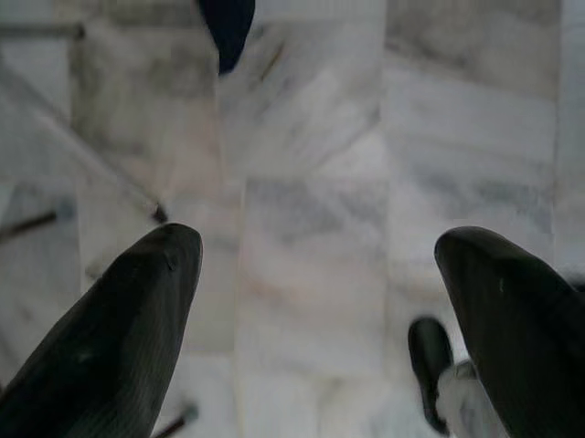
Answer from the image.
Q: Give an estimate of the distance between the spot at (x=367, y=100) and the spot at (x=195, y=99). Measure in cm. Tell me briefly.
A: The estimated distance from the spot at (x=195, y=99) to the spot at (x=367, y=100) is 35.2 cm.
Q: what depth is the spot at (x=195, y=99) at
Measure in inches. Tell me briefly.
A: The camera sees the spot at (x=195, y=99) at a depth of 30.3 in.
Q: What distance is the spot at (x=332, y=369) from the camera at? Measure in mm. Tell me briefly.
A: From where the picture was taken, the spot at (x=332, y=369) is about 667 mm away.
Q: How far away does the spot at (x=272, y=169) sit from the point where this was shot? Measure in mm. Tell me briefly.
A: The spot at (x=272, y=169) sits 710 mm from the camera.
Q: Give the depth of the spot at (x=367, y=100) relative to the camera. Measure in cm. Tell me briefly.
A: The z-distance from the camera to the spot at (x=367, y=100) is 70.2 cm.
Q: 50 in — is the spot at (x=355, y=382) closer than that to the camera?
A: yes
